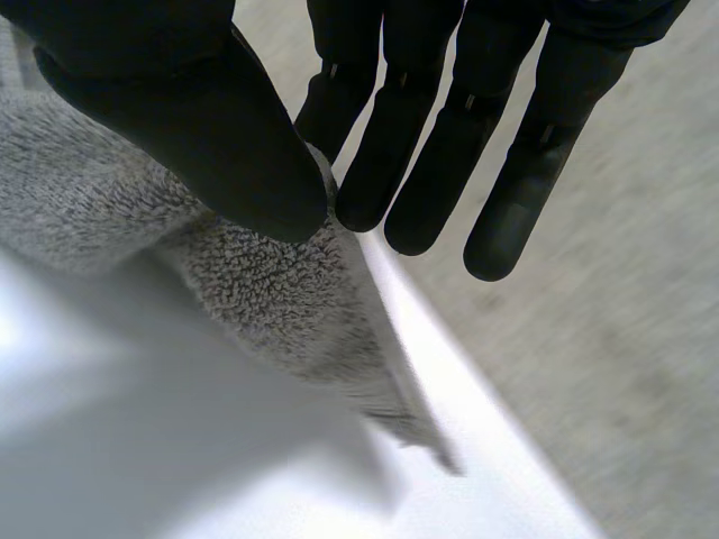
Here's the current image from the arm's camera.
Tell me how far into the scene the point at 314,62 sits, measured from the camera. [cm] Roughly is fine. 69 centimetres
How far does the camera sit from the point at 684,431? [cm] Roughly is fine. 49 centimetres
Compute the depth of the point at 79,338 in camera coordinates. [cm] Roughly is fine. 19 centimetres
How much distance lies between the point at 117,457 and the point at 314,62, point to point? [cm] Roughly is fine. 65 centimetres
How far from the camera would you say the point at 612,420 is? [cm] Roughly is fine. 52 centimetres
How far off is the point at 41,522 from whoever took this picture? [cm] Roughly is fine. 15 centimetres
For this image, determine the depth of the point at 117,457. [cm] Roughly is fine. 18 centimetres
